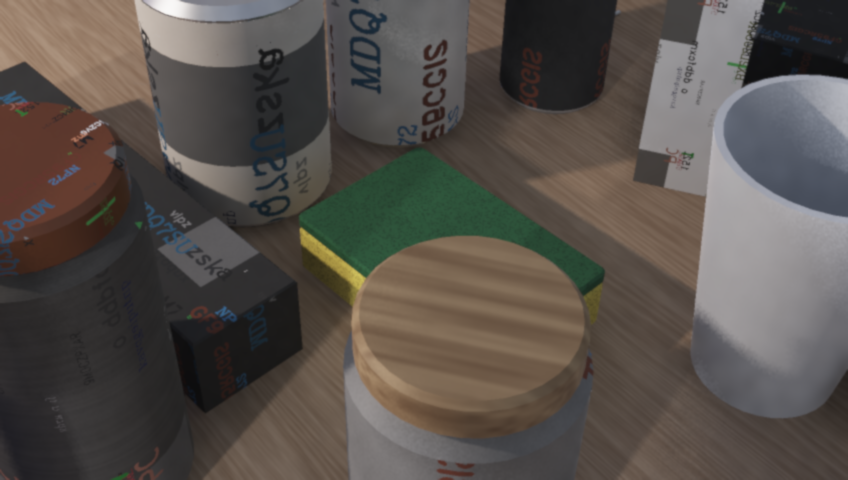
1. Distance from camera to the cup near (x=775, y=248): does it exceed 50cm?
No.
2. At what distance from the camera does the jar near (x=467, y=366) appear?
~28.3cm.
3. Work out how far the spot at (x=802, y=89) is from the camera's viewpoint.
~38.3cm.
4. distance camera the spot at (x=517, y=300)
~30.1cm.
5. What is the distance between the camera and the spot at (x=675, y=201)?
~49.6cm.
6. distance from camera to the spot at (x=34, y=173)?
~28.7cm.
